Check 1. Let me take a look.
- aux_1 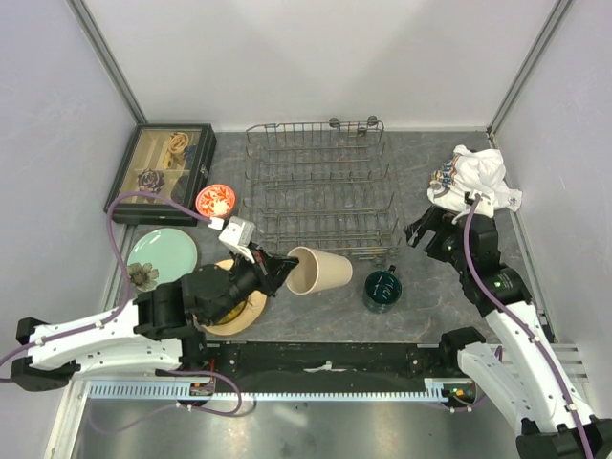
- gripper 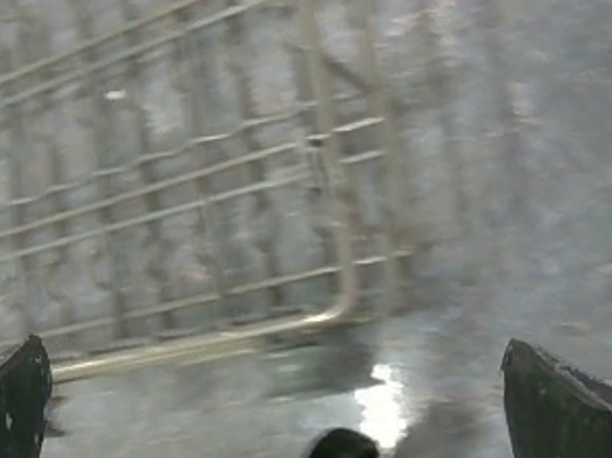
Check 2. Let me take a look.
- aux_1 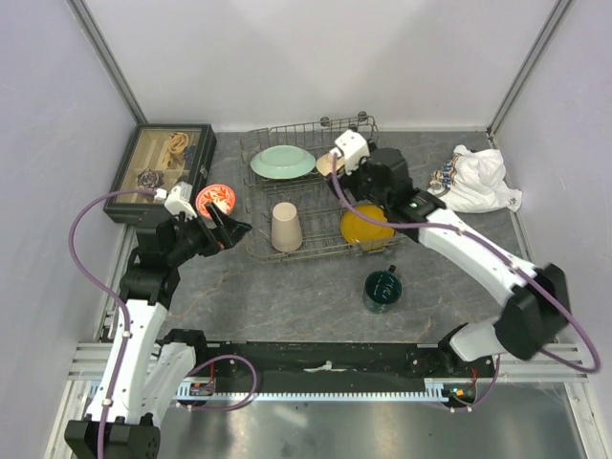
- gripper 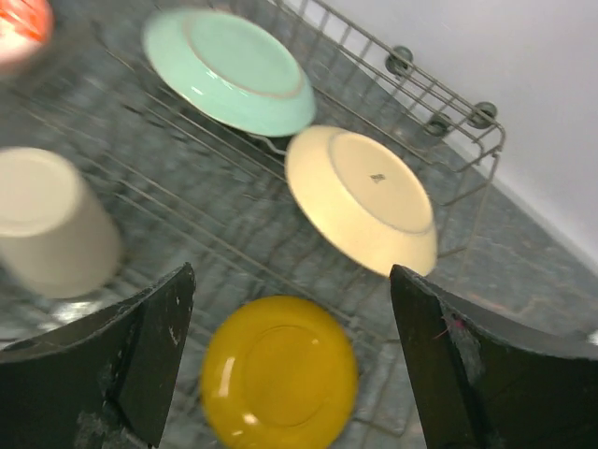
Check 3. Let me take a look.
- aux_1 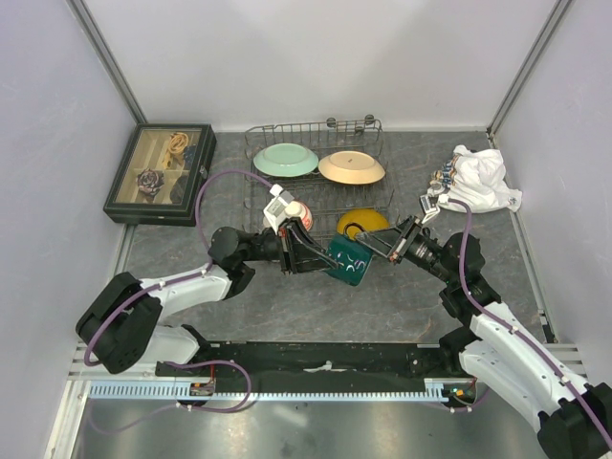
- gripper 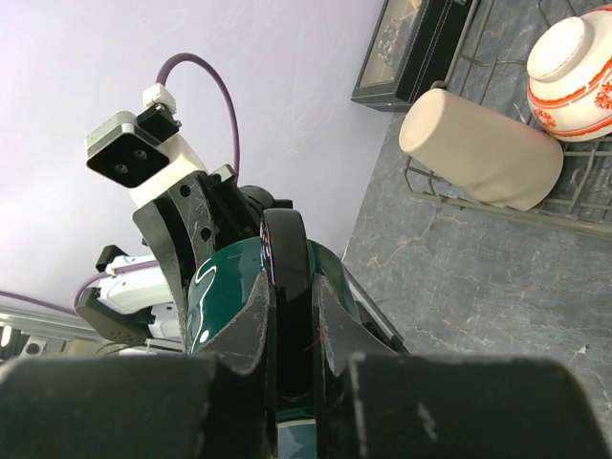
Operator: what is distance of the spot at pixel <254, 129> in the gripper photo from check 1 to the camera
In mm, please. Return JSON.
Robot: {"estimate_mm": 369}
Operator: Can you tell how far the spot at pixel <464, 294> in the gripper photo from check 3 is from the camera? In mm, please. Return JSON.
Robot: {"estimate_mm": 434}
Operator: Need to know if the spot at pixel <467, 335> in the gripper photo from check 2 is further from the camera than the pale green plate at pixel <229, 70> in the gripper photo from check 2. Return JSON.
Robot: {"estimate": false}
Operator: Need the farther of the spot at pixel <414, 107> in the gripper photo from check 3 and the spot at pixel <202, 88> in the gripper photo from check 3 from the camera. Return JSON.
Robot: {"estimate": "spot at pixel <202, 88> in the gripper photo from check 3"}
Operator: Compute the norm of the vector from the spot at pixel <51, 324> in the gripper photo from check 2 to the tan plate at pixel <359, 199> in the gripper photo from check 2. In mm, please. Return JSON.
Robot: {"estimate_mm": 297}
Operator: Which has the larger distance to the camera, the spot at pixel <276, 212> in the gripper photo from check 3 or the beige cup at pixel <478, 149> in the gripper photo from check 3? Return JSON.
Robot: {"estimate": "beige cup at pixel <478, 149> in the gripper photo from check 3"}
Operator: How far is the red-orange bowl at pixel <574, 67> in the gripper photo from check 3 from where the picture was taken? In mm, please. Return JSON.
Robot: {"estimate_mm": 288}
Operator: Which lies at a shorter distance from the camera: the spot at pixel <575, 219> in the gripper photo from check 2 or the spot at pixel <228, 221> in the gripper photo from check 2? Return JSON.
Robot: {"estimate": "spot at pixel <228, 221> in the gripper photo from check 2"}
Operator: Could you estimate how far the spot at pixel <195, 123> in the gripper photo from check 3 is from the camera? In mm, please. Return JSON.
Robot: {"estimate_mm": 773}
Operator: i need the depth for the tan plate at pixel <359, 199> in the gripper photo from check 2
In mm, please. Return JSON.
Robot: {"estimate_mm": 333}
